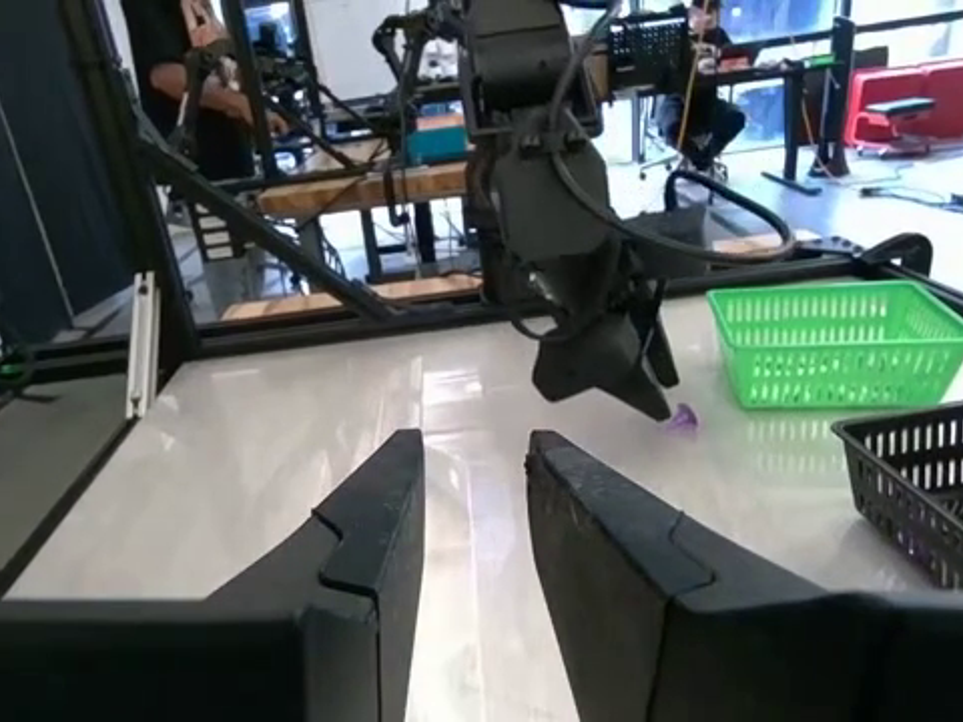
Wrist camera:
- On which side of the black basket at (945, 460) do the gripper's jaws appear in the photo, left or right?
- left
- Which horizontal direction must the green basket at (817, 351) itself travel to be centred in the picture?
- left
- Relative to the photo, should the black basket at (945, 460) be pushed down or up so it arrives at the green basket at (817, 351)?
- up
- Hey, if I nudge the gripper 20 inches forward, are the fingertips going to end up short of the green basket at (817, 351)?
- no
